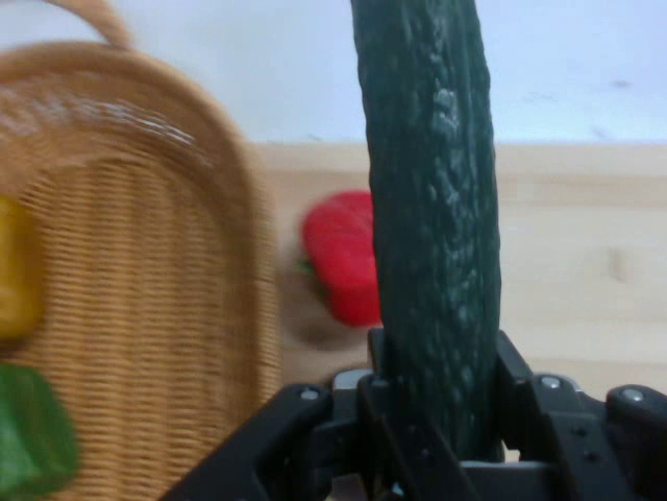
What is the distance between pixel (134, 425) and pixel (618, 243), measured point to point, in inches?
about 12.5 inches
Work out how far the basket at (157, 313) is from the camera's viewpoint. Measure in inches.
about 15.8 inches
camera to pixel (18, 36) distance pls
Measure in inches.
about 18.9 inches
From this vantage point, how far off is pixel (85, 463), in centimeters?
about 37.5 centimeters
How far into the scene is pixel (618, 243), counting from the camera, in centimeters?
about 39.8 centimeters
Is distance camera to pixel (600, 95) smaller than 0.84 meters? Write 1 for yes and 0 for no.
1
